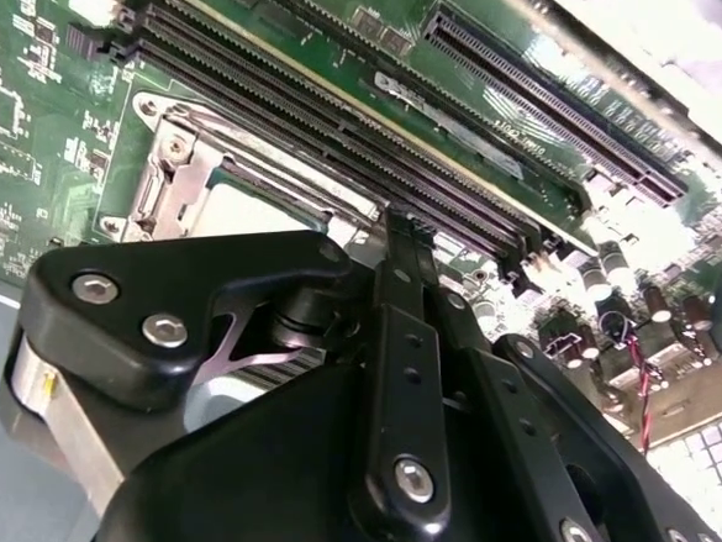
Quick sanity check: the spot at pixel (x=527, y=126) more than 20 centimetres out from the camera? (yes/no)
no
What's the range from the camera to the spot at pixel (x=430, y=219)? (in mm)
approximately 163 millimetres
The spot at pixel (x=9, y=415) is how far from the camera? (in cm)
approximately 8.0 centimetres
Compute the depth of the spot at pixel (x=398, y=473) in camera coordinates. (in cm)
approximately 6.2 centimetres
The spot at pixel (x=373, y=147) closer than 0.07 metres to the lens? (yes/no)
no
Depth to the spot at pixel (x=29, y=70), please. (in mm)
approximately 147 millimetres
